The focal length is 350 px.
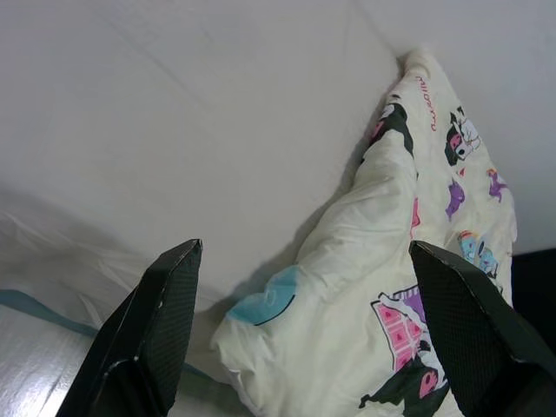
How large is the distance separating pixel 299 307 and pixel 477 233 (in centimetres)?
70.1

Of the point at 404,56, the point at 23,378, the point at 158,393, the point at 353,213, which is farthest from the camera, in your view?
the point at 404,56

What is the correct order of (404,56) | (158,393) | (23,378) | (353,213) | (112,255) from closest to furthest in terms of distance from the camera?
(158,393), (112,255), (353,213), (23,378), (404,56)

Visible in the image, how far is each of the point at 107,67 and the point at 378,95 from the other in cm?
51.6

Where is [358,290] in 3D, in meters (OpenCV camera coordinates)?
(0.089, 0.106, 0.391)

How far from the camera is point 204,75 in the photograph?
393 millimetres

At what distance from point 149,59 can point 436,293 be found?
36.0cm

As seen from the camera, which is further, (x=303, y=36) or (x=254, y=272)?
(x=303, y=36)

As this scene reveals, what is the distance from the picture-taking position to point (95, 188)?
0.926 feet

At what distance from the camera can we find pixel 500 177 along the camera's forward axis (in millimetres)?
980

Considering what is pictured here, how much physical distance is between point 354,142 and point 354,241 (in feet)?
0.73

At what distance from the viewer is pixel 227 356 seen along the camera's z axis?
289mm

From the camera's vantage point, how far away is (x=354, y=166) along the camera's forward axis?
1.751 feet

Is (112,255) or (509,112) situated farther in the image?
(509,112)

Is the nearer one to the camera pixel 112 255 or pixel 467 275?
pixel 467 275

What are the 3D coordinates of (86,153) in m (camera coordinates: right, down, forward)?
(-0.167, -0.039, 0.283)

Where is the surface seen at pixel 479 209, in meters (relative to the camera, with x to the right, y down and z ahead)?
(0.514, 0.027, 0.871)

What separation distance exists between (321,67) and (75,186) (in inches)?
17.31

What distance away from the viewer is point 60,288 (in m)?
0.36

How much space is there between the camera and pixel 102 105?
11.94 inches

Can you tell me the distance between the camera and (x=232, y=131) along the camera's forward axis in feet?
1.29

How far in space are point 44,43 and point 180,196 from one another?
0.18 meters

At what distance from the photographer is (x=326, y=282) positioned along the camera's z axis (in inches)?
13.56
